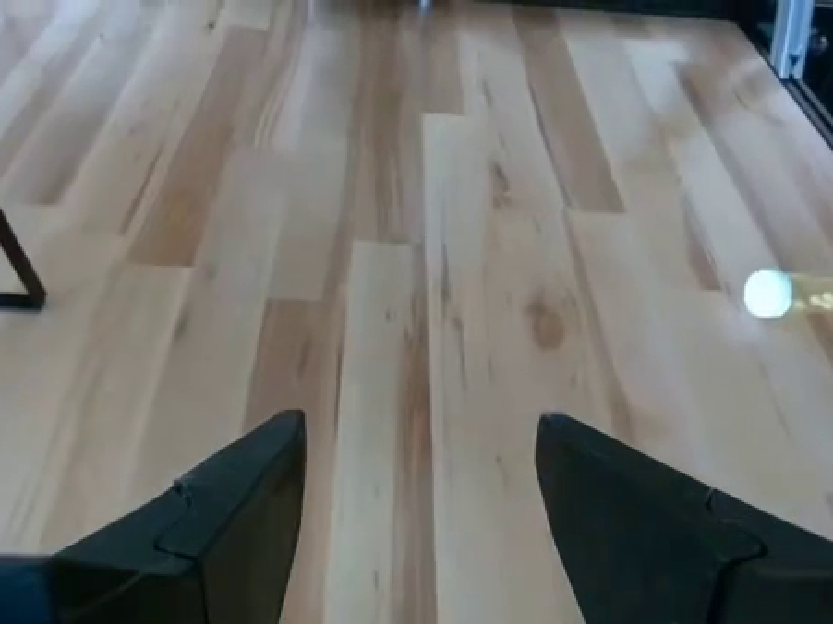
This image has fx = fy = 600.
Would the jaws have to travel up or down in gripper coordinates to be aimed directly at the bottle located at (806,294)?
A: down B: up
A

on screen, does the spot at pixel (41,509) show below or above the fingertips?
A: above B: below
B

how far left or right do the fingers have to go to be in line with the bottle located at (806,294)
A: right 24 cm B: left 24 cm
A

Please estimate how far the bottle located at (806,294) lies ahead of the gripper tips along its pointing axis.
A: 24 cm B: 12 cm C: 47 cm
A

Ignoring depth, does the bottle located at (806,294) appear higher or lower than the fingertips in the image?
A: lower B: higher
B

